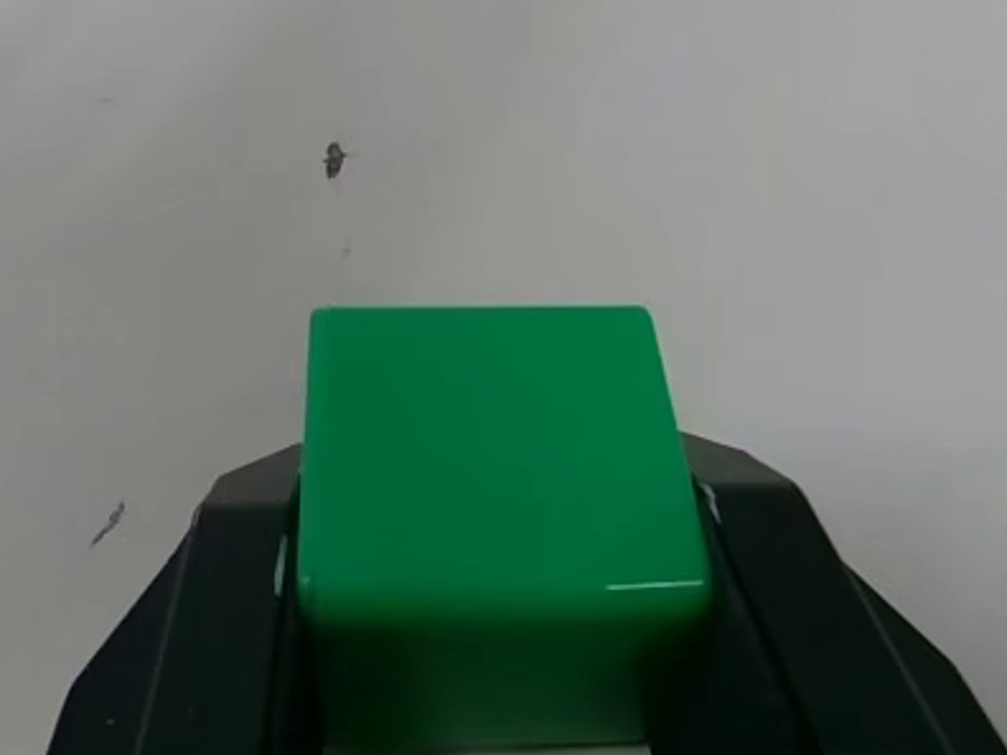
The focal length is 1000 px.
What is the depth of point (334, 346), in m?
0.081
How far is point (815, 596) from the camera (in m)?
0.065
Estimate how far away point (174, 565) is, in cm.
7.0
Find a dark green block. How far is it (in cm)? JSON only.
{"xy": [489, 471], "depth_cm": 7.3}
